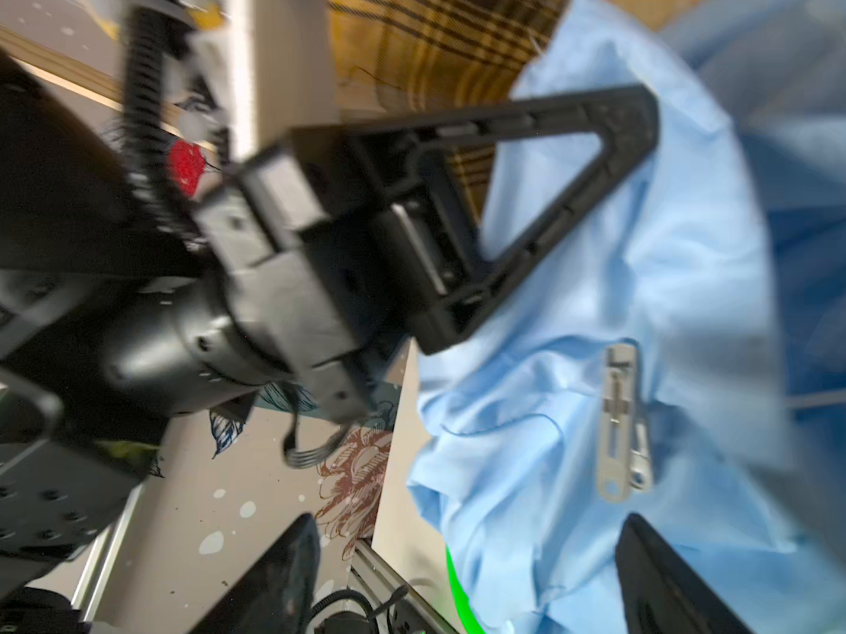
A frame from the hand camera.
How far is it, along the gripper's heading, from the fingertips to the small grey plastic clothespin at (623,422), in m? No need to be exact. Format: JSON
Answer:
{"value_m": 0.04}
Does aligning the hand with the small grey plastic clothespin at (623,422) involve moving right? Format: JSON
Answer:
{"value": true}
